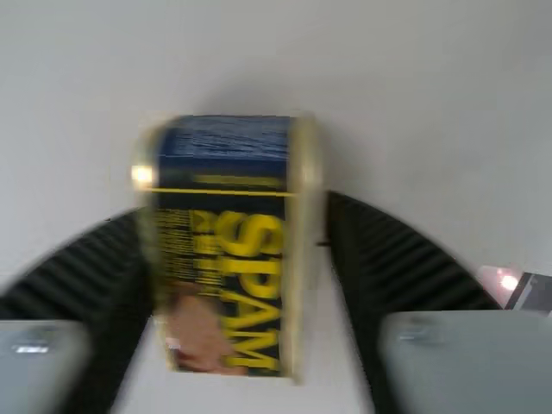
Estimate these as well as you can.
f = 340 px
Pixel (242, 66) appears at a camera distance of 13.1 cm.
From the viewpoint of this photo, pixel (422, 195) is 15.4 cm away.
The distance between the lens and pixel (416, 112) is 13.9 cm.
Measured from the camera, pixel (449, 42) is 12.9 cm away.
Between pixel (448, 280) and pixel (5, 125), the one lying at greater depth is pixel (5, 125).
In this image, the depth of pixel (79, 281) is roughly 8.1 cm.
